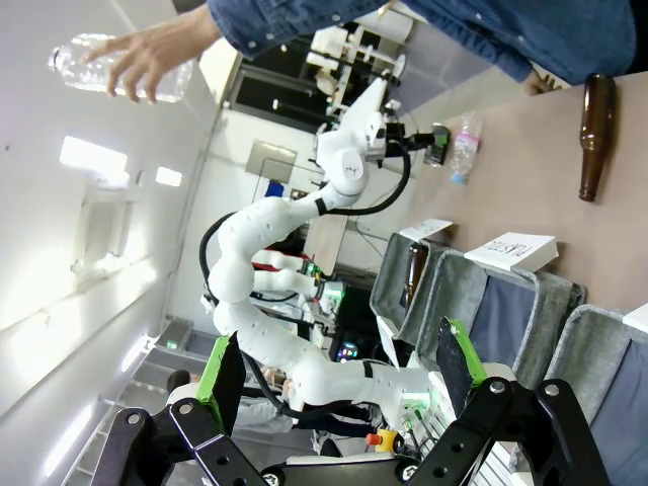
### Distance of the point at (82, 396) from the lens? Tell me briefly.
Roughly 2.79 m from the viewpoint.

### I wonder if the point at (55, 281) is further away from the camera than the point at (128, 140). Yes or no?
no

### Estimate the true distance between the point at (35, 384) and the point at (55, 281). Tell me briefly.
Just about 0.80 m.

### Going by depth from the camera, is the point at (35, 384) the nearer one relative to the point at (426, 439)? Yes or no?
no

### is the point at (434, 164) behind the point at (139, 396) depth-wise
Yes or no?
no

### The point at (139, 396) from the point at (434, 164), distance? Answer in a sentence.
The distance is about 4.06 m.

